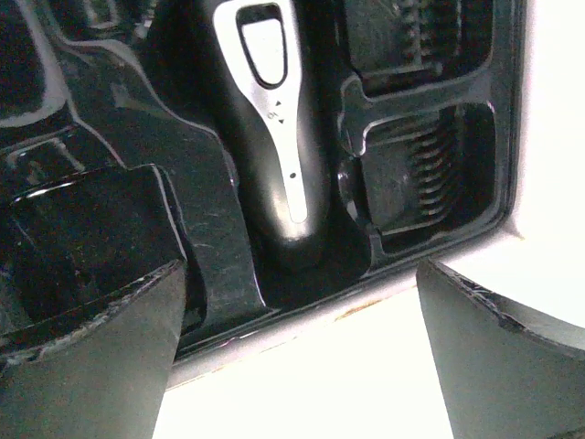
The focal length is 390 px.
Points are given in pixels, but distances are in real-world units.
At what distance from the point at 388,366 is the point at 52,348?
22.5cm

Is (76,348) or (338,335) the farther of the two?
(338,335)

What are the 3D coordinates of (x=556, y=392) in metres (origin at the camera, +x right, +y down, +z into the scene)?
(0.045, 0.030, 0.065)

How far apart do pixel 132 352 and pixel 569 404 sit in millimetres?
94

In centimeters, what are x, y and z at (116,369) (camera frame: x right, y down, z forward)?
(-4.1, 3.5, 9.3)

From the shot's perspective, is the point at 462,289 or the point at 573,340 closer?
the point at 573,340

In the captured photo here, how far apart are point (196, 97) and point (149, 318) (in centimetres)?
8.9

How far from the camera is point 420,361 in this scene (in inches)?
10.41

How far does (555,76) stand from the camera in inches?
8.56

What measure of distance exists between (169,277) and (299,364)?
0.129 m

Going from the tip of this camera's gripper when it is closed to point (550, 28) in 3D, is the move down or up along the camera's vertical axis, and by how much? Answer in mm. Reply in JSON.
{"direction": "up", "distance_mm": 122}

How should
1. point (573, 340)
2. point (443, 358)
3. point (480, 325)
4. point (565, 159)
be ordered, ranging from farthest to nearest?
point (565, 159) → point (443, 358) → point (480, 325) → point (573, 340)

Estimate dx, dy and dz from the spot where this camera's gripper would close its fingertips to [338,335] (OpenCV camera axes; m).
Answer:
(0.023, 0.049, 0.082)

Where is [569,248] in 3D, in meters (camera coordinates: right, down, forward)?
(0.203, 0.021, 0.277)

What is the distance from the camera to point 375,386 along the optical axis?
258mm

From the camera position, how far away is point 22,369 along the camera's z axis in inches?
2.48

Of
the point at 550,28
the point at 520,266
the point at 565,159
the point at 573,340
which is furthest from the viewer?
the point at 520,266

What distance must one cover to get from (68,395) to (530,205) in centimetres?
26.5

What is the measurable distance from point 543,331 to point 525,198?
19.8cm

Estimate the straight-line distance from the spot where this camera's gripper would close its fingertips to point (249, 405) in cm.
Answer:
12.2

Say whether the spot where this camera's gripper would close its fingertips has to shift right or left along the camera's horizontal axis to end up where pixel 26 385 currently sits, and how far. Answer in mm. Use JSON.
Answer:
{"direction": "left", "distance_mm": 47}

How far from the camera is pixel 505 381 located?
82 mm

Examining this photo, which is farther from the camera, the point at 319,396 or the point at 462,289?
the point at 319,396

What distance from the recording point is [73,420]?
7.6 cm

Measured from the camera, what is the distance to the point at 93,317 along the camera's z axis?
91 millimetres

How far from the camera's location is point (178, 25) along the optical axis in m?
0.145

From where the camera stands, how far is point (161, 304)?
0.395 ft
